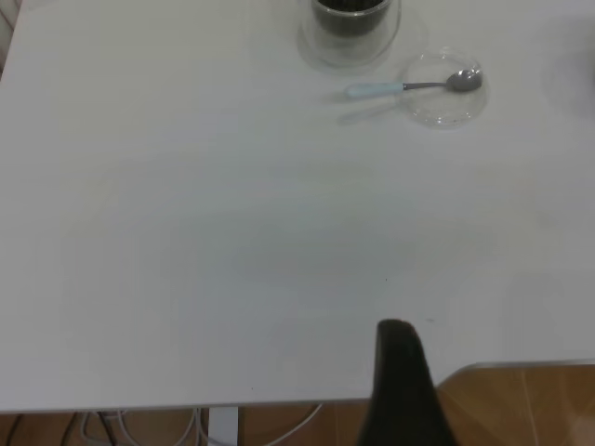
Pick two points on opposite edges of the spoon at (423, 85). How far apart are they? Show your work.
Actual size ≈ 13.8 cm
Edge pixels: (345, 94), (482, 79)
Apparent size = sqrt((482 - 345)^2 + (94 - 79)^2) = 138 px
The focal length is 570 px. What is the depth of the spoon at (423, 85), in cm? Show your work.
Distance = focal length * actual size / apparent size = 570 * 13.8 / 138 = 57.0 cm
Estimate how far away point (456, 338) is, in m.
0.47
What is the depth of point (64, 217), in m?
0.53
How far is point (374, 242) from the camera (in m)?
0.51
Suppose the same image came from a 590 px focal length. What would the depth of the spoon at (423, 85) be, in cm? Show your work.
Distance = focal length * actual size / apparent size = 590 * 13.8 / 138 = 59.0 cm
